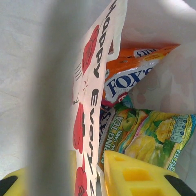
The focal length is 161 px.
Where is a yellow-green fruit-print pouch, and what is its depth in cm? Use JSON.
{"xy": [152, 136], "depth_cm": 19.0}
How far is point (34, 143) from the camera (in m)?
0.333
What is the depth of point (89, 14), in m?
0.388
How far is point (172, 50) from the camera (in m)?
0.218
